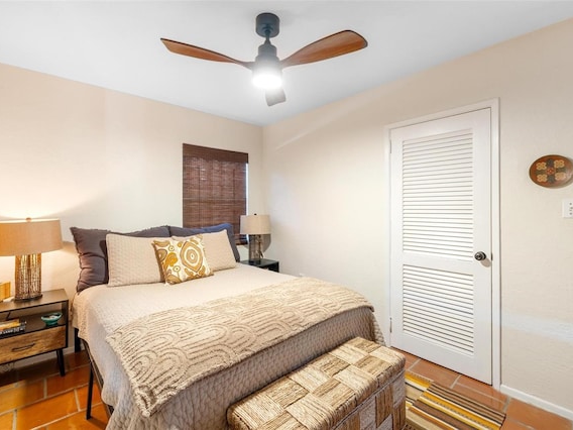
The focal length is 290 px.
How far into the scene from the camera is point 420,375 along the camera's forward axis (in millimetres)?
2321

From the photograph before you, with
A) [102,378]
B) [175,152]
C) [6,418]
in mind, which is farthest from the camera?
[175,152]

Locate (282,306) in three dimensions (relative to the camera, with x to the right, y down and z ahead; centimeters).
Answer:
(-2, 51, 165)

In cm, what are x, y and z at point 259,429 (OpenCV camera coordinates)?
(-10, 79, 107)

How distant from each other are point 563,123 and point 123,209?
3.57m

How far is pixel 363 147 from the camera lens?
2.93 meters

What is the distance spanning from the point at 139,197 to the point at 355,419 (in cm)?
274

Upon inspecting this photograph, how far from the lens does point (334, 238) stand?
3.22 metres

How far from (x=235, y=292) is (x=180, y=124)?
2.19 metres

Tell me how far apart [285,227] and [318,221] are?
0.55 metres

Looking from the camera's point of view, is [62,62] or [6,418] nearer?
[6,418]

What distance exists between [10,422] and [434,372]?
2940 millimetres

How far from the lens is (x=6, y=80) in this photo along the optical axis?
7.60ft

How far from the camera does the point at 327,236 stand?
3296 mm

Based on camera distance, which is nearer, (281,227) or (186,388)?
(186,388)

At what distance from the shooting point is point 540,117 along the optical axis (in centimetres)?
194

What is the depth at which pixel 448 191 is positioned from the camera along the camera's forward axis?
237cm

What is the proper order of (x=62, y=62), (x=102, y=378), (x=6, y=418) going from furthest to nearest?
(x=62, y=62), (x=6, y=418), (x=102, y=378)

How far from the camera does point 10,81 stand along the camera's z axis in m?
2.33

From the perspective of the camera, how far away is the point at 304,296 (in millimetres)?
1822

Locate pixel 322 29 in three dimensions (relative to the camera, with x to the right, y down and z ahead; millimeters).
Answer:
(232, -1207, 1909)

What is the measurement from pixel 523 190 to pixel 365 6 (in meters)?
1.59

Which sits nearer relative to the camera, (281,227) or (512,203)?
(512,203)
